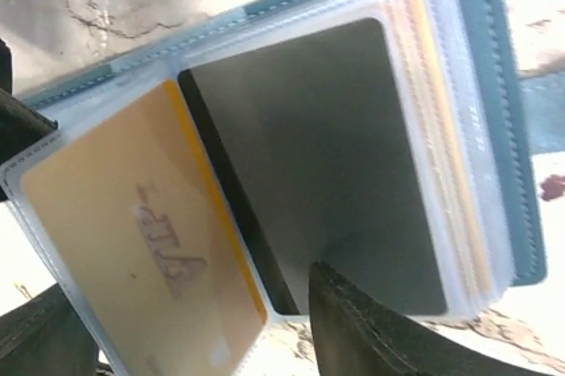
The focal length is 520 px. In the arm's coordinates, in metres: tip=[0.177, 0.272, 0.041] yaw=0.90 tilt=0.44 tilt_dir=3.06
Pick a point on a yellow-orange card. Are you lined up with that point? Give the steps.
Yellow-orange card: at (143, 271)
Spot straight below the gripper: (205, 276)
Offset right in the picture ≈ -0.009 m
Offset up in the picture ≈ 0.016 m
Picture right, in the arm's axes = (cos(yaw), sin(yaw)) = (cos(0.90), sin(0.90)) = (0.622, 0.783)
Picture up, in the arm's axes = (-sin(yaw), cos(yaw)) = (-0.783, 0.622)
Move = offset right · picture right + offset up · picture up = -0.009 · (0.622, 0.783) + 0.016 · (-0.783, 0.622) = (-0.018, 0.003) m
Target = tip + move = (0.177, 0.272) + (-0.018, 0.003) = (0.159, 0.275) m
Distance to move = √((-0.018)² + 0.003²) = 0.018 m
Lined up (within 0.02 m)? 0.018 < 0.02, so yes
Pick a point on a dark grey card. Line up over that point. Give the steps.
Dark grey card: at (328, 165)
Spot straight below the gripper: (205, 276)
Offset right in the picture ≈ 0.031 m
Offset up in the picture ≈ 0.035 m
Picture right, in the arm's axes = (cos(yaw), sin(yaw)) = (cos(0.90), sin(0.90)) = (0.622, 0.783)
Picture up, in the arm's axes = (-sin(yaw), cos(yaw)) = (-0.783, 0.622)
Move = offset right · picture right + offset up · picture up = 0.031 · (0.622, 0.783) + 0.035 · (-0.783, 0.622) = (-0.008, 0.046) m
Target = tip + move = (0.177, 0.272) + (-0.008, 0.046) = (0.169, 0.318) m
Distance to move = √((-0.008)² + 0.046²) = 0.047 m
Lined up before moving (within 0.02 m)? 0.047 ≥ 0.02, so no
